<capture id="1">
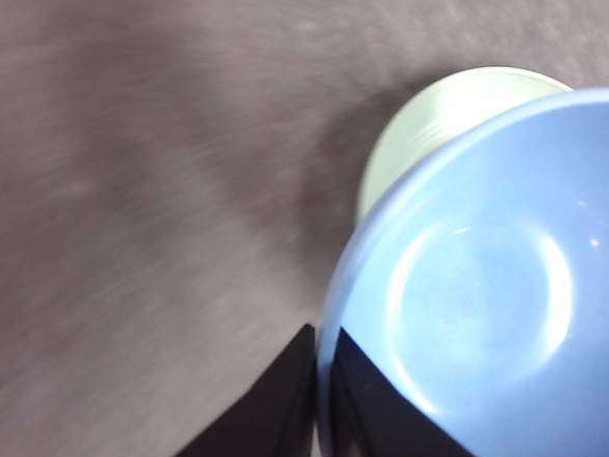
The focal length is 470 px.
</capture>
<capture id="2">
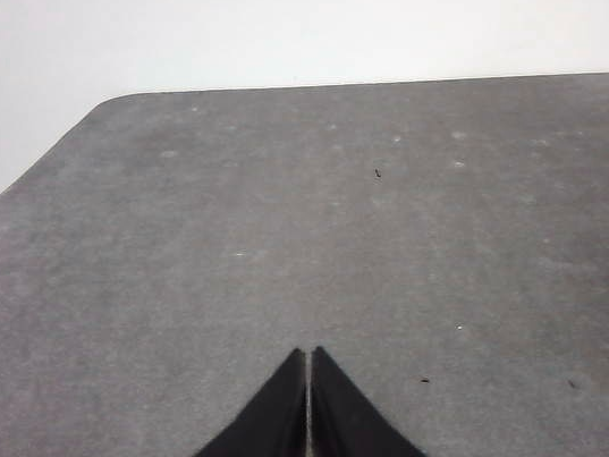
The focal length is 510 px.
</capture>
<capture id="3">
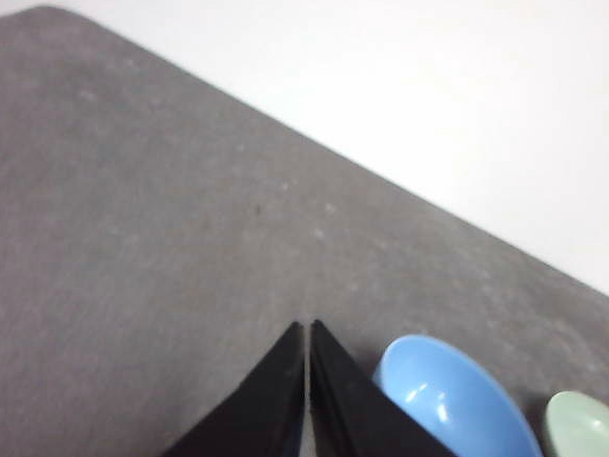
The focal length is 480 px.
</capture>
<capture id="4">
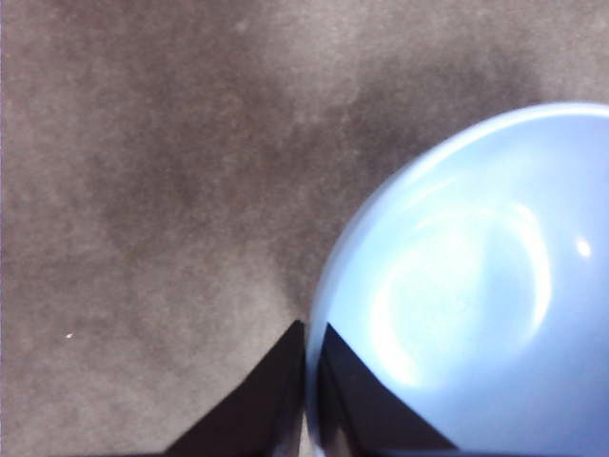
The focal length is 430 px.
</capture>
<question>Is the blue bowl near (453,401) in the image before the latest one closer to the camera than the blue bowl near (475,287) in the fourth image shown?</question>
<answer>No</answer>
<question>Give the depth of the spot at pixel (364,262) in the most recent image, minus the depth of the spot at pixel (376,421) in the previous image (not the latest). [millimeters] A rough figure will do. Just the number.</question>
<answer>67</answer>
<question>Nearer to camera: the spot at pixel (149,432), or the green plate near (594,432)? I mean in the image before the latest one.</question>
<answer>spot at pixel (149,432)</answer>
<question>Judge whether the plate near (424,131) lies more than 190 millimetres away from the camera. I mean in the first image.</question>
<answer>Yes</answer>
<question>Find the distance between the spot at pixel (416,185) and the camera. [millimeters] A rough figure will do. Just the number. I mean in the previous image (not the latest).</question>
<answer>799</answer>
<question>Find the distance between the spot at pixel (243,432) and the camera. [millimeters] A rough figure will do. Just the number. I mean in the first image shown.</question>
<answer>75</answer>
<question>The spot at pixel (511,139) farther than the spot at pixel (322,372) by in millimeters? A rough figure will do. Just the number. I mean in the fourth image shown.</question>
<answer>26</answer>
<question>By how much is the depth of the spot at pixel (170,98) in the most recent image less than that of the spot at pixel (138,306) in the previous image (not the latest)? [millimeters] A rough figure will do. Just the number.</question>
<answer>178</answer>
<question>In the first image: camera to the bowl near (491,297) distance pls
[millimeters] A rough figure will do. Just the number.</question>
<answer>149</answer>
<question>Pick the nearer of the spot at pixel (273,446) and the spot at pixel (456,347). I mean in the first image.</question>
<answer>spot at pixel (273,446)</answer>
